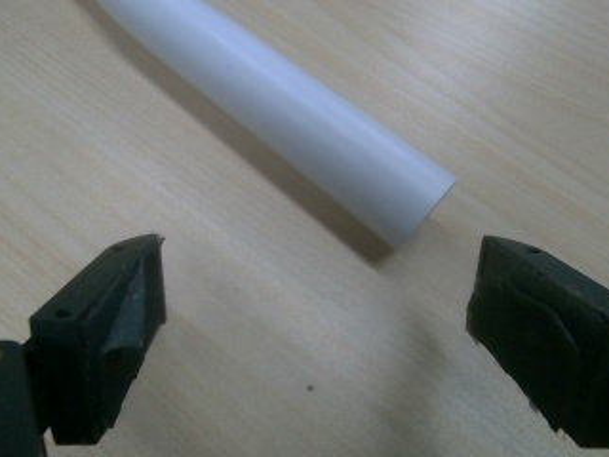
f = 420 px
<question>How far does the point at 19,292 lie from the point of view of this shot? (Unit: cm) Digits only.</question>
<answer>11.3</answer>
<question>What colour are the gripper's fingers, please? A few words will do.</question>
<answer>Black or very dark</answer>
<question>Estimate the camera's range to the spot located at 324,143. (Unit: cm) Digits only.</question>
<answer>12.1</answer>
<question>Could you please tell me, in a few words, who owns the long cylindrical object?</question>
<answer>Can't tell from the photo</answer>
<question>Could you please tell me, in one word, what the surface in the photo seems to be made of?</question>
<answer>Wood</answer>
